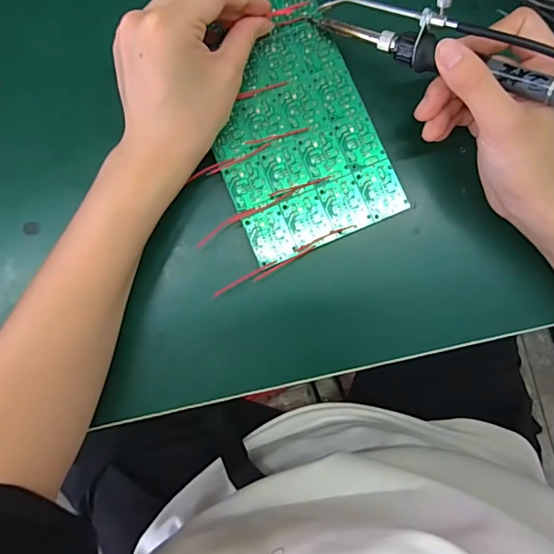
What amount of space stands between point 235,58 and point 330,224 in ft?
0.376

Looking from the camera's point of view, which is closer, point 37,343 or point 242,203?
point 37,343

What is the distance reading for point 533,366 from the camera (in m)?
1.043

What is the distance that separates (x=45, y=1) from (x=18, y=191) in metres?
0.134

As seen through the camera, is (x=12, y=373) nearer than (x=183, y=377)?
Yes

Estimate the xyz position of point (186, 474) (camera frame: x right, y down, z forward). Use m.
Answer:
(-0.086, 0.185, 0.470)

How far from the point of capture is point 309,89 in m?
0.280

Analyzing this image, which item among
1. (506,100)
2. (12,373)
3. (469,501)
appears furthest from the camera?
(469,501)

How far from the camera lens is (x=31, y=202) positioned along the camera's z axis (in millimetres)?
297

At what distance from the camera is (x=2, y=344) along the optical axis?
249 millimetres

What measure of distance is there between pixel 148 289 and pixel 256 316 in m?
0.071

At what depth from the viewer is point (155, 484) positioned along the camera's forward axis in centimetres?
47.0

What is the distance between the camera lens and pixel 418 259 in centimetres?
29.9

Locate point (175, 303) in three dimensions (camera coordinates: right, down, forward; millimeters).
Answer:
(-64, 15, 297)

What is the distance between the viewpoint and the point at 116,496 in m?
0.481

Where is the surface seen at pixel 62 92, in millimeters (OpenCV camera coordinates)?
(-146, -127, 297)

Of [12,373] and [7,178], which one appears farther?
[7,178]

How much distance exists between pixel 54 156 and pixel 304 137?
0.166 metres

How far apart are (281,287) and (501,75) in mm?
179

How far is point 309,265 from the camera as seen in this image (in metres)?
0.300

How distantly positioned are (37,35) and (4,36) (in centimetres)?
2.2

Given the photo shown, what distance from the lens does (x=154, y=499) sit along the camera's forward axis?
18.35 inches

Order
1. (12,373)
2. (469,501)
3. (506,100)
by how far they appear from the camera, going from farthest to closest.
(469,501) → (12,373) → (506,100)
